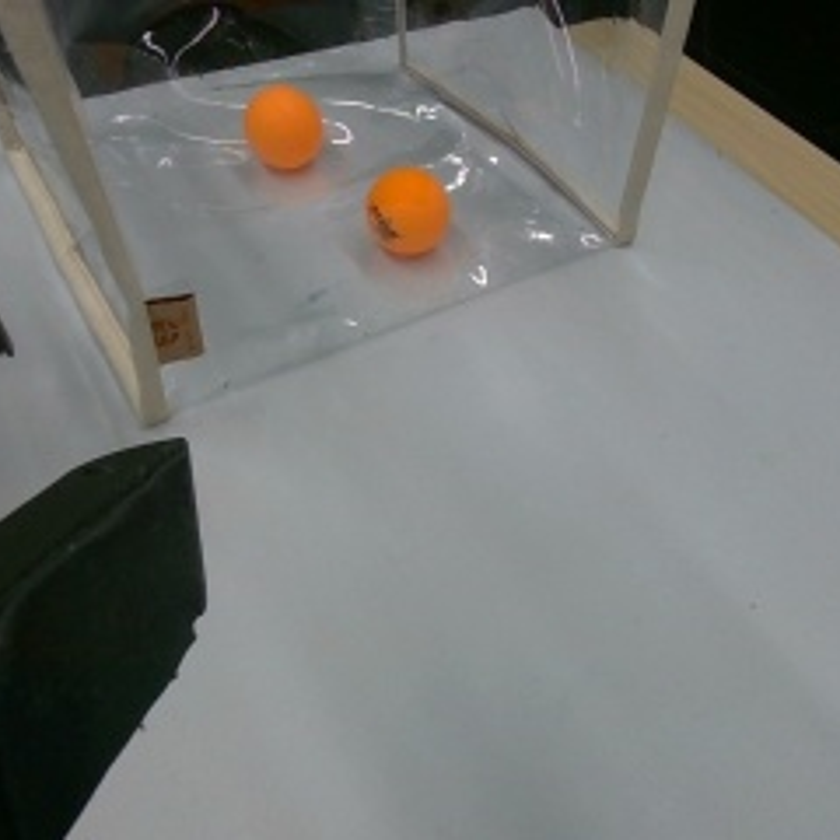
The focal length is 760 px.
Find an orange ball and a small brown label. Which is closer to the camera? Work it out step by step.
Orange ball: at (285, 120), depth ≈ 38.9 cm
Small brown label: at (173, 309), depth ≈ 26.8 cm
Comparison: 26.8 < 38.9
Answer: small brown label
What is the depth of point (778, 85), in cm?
154.3
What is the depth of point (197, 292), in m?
0.345
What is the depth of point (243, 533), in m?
0.275
